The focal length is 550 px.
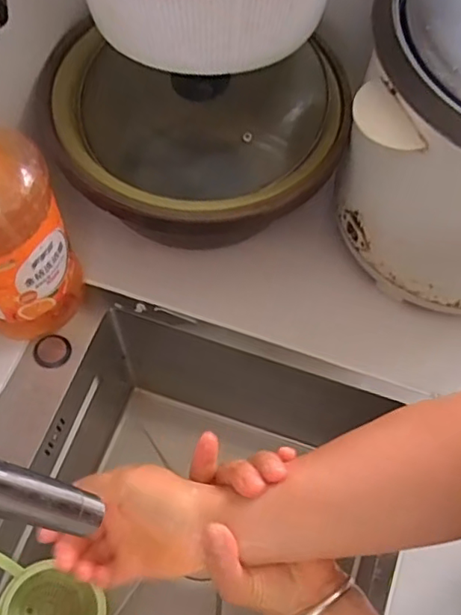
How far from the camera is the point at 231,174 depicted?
2.275 feet

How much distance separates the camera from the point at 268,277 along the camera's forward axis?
71.8 centimetres

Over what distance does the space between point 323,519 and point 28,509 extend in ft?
0.639

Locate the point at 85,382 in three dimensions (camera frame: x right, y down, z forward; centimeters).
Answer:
(-16.8, 8.9, 63.5)

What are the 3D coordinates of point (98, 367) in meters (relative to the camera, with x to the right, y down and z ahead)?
(-0.183, 0.086, 0.764)

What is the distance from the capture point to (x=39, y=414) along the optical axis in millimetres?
589

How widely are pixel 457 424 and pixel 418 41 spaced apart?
314 millimetres

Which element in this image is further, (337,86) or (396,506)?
(337,86)

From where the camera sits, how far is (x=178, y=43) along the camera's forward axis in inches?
21.06

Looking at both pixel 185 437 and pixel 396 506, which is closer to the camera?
pixel 396 506

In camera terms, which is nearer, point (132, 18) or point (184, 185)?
point (132, 18)

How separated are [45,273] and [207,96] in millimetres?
245

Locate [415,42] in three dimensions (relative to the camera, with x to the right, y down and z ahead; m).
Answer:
(0.146, -0.202, 0.494)

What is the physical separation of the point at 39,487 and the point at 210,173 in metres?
0.520

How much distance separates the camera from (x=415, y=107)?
47.6 cm

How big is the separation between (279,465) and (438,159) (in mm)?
296

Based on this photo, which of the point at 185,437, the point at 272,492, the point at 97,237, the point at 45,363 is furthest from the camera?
the point at 185,437

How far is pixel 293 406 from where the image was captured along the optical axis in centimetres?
69.3

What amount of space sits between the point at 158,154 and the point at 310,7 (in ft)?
0.734

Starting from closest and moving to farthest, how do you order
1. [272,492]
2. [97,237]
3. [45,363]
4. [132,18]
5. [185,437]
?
[272,492] → [132,18] → [45,363] → [97,237] → [185,437]

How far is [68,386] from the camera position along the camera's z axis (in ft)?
1.998

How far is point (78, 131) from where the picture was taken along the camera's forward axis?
635 millimetres

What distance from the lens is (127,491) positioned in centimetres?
34.6
